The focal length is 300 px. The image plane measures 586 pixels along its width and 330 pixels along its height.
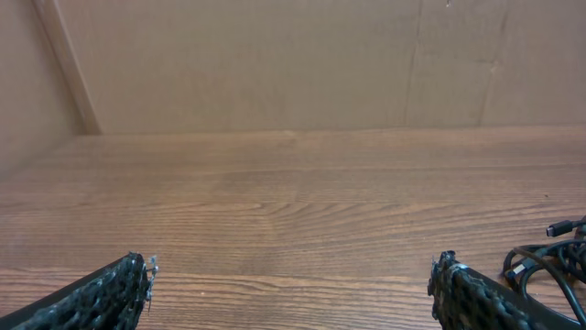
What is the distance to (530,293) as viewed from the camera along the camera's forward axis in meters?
0.266

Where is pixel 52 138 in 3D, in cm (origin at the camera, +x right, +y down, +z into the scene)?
(-51.2, -5.7, 62.2)

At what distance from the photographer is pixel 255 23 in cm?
53.2

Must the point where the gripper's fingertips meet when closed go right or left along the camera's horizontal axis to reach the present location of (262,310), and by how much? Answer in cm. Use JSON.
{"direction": "left", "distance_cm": 2.8}

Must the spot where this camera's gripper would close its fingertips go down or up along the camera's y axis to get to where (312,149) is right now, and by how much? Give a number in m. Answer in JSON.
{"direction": "up", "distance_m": 0.062}

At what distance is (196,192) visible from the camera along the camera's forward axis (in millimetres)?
441

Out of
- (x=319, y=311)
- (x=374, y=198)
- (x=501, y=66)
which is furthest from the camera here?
(x=501, y=66)

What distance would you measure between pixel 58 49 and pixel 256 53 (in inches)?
15.87

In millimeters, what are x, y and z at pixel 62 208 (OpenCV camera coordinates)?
(-335, 62, 425)

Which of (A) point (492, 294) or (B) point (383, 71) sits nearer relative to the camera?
(A) point (492, 294)

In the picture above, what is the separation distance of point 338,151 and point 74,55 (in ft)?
1.828

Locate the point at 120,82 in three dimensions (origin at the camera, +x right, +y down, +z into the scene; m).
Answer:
(-0.358, -0.172, 0.607)

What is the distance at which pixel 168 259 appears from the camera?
0.327 meters

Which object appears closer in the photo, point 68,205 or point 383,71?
point 68,205

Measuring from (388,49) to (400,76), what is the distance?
56mm

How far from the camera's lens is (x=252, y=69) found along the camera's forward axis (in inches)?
22.48

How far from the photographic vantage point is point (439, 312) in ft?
0.318

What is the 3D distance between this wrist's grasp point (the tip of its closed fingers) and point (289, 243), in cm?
24.9

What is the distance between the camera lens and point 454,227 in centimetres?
34.4

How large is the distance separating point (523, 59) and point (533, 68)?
2.8 cm

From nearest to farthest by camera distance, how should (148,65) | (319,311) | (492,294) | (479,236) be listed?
(492,294) < (319,311) < (479,236) < (148,65)

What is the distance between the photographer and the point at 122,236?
1.193 feet

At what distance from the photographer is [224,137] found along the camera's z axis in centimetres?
60.7

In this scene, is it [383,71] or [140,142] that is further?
[140,142]

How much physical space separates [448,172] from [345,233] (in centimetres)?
21.0

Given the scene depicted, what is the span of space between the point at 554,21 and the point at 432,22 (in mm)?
198

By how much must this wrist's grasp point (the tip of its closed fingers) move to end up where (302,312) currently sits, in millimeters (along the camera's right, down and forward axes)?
(8, 96, 167)
